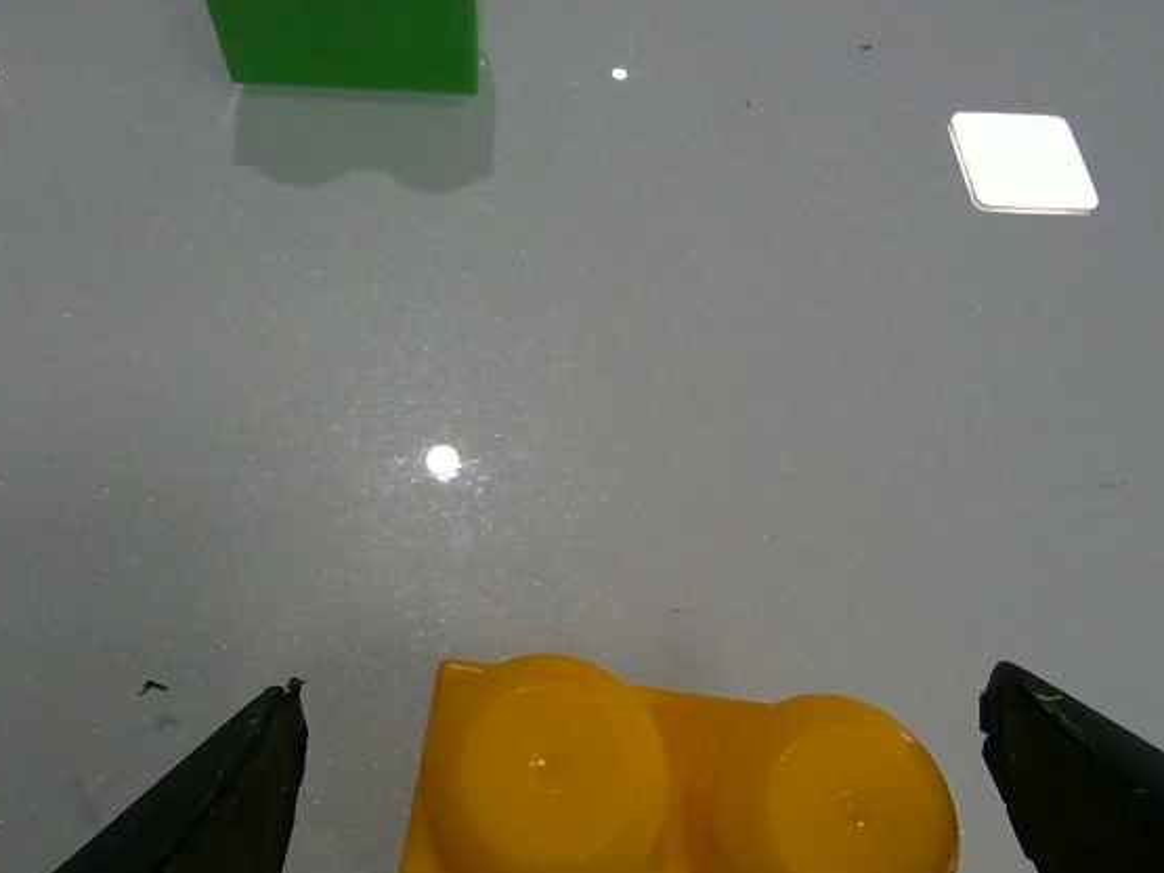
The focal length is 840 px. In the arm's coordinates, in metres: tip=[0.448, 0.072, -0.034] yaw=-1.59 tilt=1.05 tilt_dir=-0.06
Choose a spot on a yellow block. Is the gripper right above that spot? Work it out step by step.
Yellow block: at (684, 808)
Where the gripper would land: (617, 673)
Offset right in the image ~ 0.007 m
Offset up in the image ~ -0.016 m
Image right, in the arm's axes = (cos(yaw), sin(yaw)) = (cos(-1.59), sin(-1.59)) = (-0.019, -1.000)
Image up, in the arm's axes = (-sin(yaw), cos(yaw)) = (1.000, -0.019)
Move = offset right * image right + offset up * image up = 0.007 * (-0.019, -1.000) + (-0.016) * (1.000, -0.019) = (-0.016, -0.007) m
New position = tip + move = (0.448, 0.072) + (-0.016, -0.007) = (0.432, 0.065) m
Length of the move = sqrt((-0.016)**2 + (-0.007)**2) = 0.017 m
Lined up (within 0.02 m)? 0.017 < 0.02, so yes
